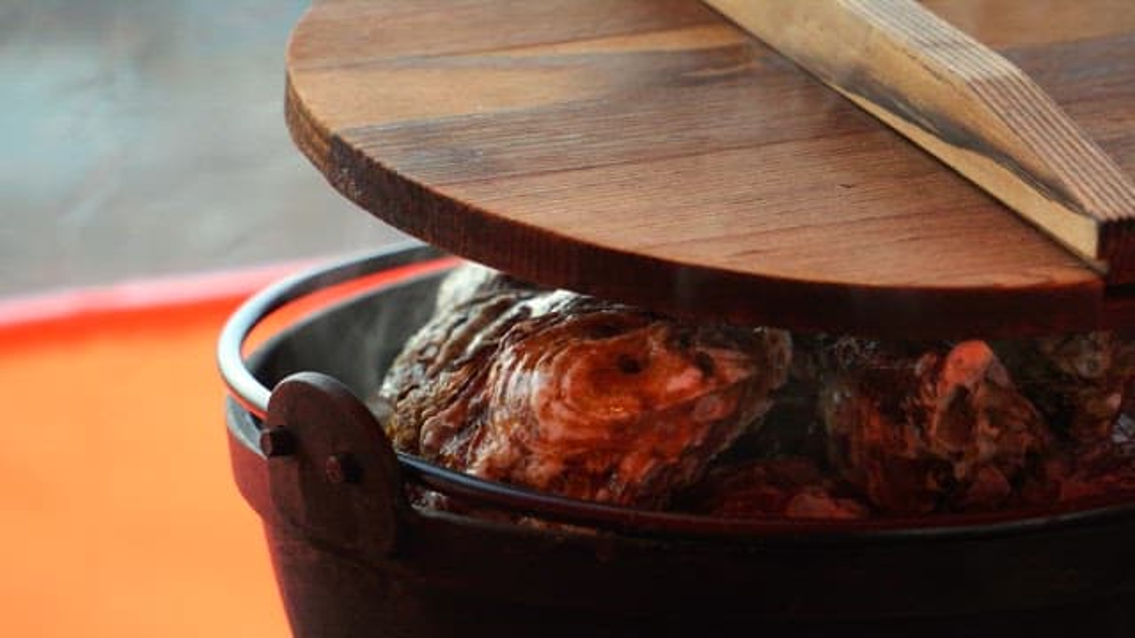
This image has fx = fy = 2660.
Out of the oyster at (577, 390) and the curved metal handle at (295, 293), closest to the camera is the oyster.
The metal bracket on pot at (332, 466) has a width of 3cm.
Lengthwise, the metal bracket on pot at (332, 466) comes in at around 5cm.
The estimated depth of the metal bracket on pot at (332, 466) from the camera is 62cm.
